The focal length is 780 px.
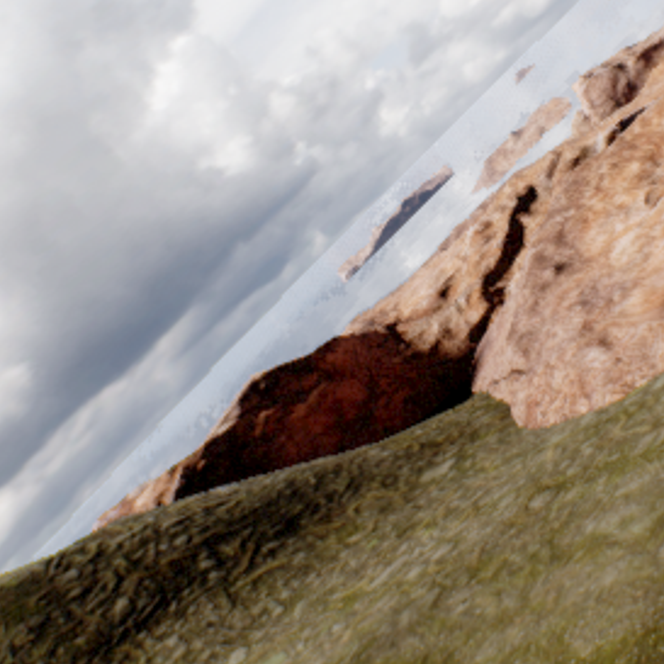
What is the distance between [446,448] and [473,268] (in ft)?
105

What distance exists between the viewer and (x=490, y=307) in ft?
180

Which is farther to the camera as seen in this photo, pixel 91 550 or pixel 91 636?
pixel 91 550

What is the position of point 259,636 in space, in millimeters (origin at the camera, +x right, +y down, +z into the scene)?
(-1693, 8075, 24334)

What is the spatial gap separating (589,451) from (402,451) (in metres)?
13.4

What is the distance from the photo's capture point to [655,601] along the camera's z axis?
11013 mm

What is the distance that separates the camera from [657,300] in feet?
83.5

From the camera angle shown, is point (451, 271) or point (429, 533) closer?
point (429, 533)

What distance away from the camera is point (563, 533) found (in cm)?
1646

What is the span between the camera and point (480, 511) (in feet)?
71.4

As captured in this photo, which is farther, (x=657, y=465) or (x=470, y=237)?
(x=470, y=237)

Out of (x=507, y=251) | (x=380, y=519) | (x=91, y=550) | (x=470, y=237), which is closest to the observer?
(x=380, y=519)

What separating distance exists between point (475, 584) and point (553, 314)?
18731mm

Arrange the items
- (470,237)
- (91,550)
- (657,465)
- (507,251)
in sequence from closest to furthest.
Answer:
(657,465) → (91,550) → (507,251) → (470,237)

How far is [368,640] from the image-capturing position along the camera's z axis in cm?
1781

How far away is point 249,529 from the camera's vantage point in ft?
98.5

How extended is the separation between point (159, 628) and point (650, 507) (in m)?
17.5

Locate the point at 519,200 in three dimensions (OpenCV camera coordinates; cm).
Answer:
(1644, -1138, 6548)

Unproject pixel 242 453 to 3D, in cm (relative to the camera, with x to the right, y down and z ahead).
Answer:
(-423, 588, 4400)

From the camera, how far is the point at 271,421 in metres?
45.4

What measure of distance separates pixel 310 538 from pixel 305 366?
21269mm

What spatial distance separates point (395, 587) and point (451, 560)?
1.74 metres

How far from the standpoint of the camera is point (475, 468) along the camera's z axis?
2693 centimetres
